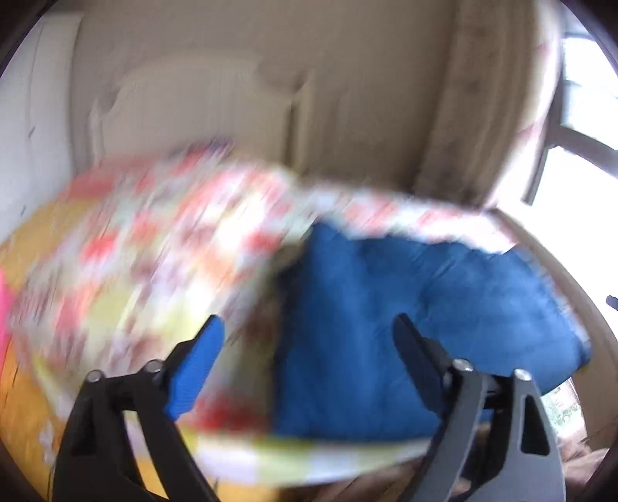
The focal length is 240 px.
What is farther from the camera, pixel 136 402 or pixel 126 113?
pixel 126 113

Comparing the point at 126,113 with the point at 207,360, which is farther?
the point at 126,113

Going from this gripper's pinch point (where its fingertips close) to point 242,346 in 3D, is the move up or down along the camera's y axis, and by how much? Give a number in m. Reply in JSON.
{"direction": "down", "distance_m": 0.064}

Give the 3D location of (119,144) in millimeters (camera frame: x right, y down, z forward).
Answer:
(-1211, -706, 1051)

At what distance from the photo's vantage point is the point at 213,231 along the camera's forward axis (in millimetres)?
342

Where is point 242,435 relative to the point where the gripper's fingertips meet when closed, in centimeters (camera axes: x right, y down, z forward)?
(-5.6, 12.3, 2.6)

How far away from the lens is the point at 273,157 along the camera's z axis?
1203 mm

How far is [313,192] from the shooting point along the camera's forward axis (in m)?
0.60

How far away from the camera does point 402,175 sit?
1.31m

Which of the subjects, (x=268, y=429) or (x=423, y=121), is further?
(x=423, y=121)

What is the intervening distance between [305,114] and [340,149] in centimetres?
27.8

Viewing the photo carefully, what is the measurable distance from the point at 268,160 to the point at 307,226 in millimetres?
907

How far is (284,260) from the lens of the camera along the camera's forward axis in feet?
1.19

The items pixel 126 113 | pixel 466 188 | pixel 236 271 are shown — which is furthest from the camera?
pixel 126 113

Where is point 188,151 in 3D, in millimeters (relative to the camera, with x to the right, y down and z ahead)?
(-554, -476, 931)

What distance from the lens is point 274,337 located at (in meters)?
0.25

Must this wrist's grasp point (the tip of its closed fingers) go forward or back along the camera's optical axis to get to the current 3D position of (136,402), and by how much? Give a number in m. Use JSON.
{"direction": "back", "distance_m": 0.085}

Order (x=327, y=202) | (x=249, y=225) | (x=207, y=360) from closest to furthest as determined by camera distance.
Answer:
(x=207, y=360)
(x=249, y=225)
(x=327, y=202)

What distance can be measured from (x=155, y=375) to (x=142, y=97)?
157.7 centimetres

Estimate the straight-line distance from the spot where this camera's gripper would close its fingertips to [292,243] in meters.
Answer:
0.28

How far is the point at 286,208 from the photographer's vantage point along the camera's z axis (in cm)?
50.9

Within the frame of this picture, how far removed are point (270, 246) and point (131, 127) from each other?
1422 millimetres

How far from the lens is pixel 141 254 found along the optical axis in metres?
0.26

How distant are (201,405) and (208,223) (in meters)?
0.27

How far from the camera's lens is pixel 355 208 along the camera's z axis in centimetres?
55.7

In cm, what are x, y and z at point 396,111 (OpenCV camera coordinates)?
(49.7, -79.2, 109.1)

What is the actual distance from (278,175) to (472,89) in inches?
40.45
